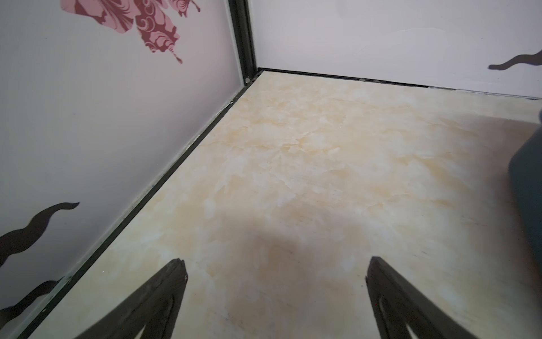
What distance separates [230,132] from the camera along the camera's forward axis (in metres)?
0.304

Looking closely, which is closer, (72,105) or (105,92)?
(72,105)

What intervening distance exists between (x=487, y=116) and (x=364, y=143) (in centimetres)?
20.4

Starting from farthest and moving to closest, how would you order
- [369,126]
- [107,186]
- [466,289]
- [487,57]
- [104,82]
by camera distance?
[487,57], [369,126], [107,186], [104,82], [466,289]

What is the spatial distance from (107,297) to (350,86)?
0.441 m

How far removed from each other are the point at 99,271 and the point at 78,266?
0.193 ft

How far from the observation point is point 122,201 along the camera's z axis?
0.866 ft

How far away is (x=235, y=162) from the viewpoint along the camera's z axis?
10.28 inches

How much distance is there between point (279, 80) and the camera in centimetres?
40.7

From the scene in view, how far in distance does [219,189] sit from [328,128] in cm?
18.2

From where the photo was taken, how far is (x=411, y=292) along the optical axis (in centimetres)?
6.9

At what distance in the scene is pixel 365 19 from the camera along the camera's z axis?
0.343 metres

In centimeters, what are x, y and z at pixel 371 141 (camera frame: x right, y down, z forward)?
(14.1, -2.7, 27.0)

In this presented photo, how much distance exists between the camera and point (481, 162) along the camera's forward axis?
232 mm

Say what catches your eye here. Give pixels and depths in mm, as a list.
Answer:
- beige marbled tabletop (272, 252): 182 mm

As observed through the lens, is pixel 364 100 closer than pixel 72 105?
No

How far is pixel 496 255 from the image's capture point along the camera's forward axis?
166 mm

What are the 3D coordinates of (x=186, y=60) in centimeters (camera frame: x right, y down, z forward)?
(-14.7, -16.0, 31.8)
